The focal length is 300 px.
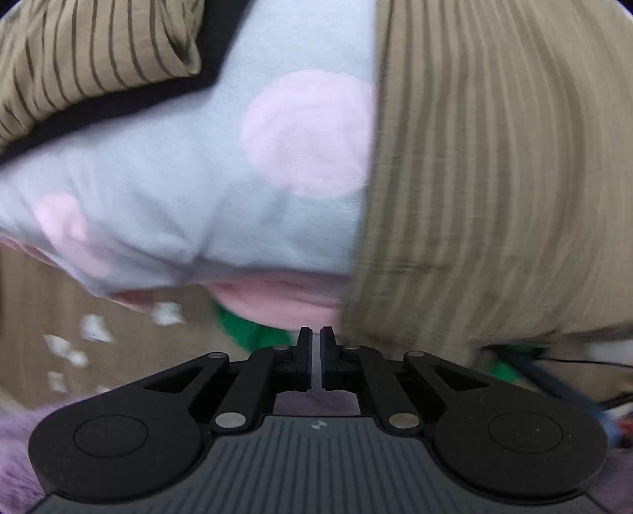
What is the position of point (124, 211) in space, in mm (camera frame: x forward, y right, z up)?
(129, -101, 27)

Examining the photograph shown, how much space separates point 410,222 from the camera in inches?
5.29

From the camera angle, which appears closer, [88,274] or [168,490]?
[168,490]

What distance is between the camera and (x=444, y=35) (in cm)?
12.6

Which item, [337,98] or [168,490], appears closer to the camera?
[168,490]

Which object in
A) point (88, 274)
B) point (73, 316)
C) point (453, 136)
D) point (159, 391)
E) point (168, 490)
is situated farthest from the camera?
point (73, 316)

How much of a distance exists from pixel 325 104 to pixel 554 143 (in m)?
0.137

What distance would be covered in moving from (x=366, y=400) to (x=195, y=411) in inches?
1.83

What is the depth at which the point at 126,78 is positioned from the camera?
0.301ft

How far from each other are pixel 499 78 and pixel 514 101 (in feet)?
0.055

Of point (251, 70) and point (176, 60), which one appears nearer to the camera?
point (176, 60)

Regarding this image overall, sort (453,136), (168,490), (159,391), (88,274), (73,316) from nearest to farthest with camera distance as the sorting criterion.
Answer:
(168,490) → (159,391) → (453,136) → (88,274) → (73,316)

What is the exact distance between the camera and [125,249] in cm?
13.9

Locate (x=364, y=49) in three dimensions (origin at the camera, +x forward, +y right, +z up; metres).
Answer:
(0.130, 0.026, 0.118)

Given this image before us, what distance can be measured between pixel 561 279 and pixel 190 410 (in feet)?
0.630

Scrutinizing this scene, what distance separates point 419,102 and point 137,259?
171mm

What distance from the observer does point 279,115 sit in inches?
5.21

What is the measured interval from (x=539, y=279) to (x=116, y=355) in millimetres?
954

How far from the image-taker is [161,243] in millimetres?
136

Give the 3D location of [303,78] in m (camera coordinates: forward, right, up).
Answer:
(0.132, -0.007, 0.096)

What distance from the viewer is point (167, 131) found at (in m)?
0.125

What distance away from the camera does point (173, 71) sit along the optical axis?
99 mm

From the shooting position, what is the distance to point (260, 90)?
13.0 centimetres
